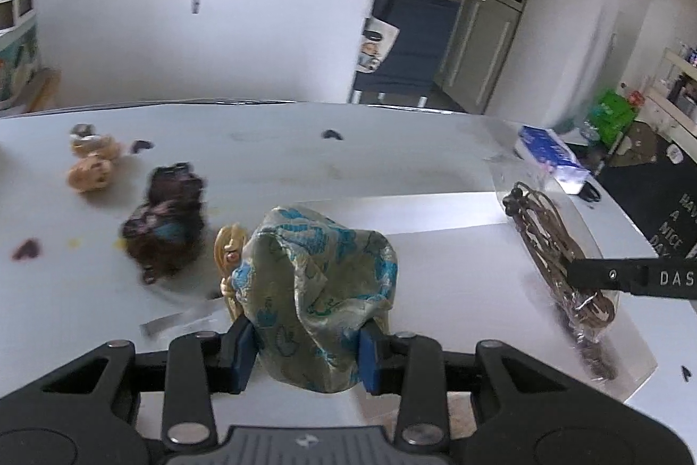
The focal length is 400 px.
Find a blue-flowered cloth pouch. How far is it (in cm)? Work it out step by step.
Pixel: (311, 277)
Edge pixels: (283, 381), (335, 223)
Size in the image = √((335 − 283)² + (381 − 223)²) = 166 px
Physical size ≈ 6.0 cm
Distance = focal length × physical size ÷ size in the image = 400 × 6.0 ÷ 166 = 14.5 cm
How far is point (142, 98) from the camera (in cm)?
127.9
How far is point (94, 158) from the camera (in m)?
0.379
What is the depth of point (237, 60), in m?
1.283
